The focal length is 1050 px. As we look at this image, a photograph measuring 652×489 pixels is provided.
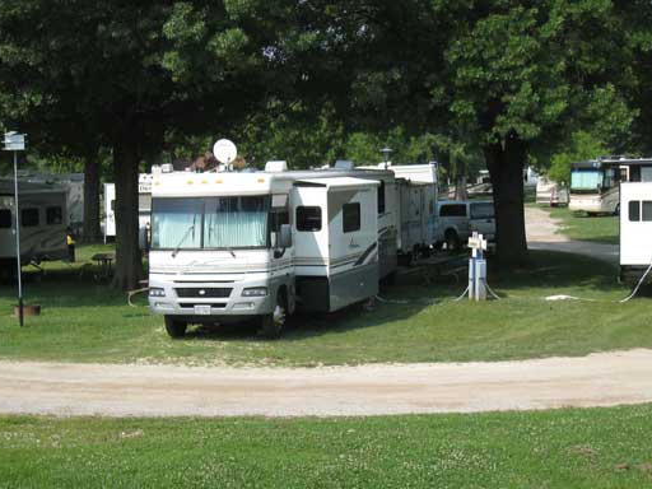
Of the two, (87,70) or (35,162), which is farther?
(35,162)

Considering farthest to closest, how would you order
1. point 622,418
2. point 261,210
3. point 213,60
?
point 213,60 → point 261,210 → point 622,418

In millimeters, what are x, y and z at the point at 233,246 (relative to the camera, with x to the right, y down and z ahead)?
(-1540, 32, 17420)

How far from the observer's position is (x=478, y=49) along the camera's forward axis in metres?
22.8

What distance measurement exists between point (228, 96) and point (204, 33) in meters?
5.15

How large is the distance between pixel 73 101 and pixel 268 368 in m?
11.1

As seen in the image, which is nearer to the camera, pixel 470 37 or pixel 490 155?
pixel 470 37

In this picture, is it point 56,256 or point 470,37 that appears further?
point 56,256

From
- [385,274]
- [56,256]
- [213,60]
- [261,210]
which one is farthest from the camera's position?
[56,256]

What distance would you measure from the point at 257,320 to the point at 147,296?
630cm

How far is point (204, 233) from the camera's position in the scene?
17.5 meters

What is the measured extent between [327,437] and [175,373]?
18.4ft

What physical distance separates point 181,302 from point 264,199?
221 cm

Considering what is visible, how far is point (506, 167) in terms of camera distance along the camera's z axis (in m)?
27.9

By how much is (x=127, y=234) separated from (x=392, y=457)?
18201mm

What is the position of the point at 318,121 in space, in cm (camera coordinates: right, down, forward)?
(-18, -318, 2709)

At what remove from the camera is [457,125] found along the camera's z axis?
23988mm

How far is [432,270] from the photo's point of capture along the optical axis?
89.3 ft

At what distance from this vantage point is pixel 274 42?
22.3 m

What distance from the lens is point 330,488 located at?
759cm

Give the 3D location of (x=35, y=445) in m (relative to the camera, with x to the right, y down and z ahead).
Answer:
(-2.61, 1.80, 9.30)

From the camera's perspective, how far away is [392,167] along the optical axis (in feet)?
115

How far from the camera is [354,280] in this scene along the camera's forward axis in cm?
2024
